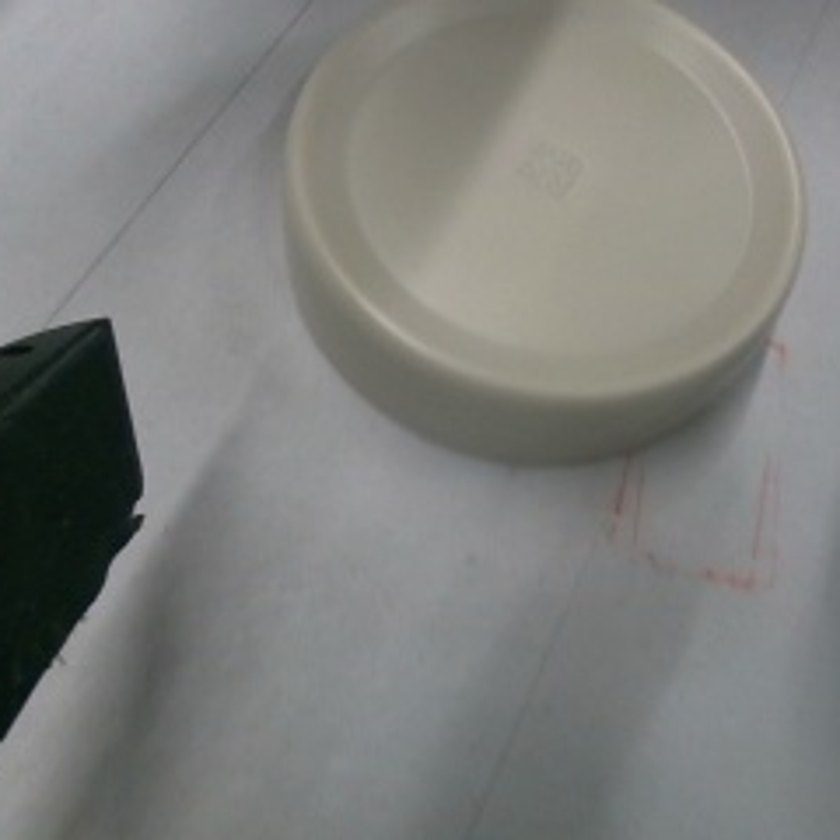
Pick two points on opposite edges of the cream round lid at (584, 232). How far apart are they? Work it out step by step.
True size ≈ 7.9 cm
Opposite edges: (288, 232), (803, 232)
Apparent size = 803 - 288 = 515 px
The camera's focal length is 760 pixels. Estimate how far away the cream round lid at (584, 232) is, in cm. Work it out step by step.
Distance = focal length * true size / apparent size = 760 * 7.9 / 515 = 11.7 cm
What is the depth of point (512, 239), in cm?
11.3
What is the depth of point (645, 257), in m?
0.115
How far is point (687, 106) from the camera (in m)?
0.126
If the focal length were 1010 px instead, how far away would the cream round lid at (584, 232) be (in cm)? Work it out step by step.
Distance = focal length * true size / apparent size = 1010 * 7.9 / 515 = 15.5 cm
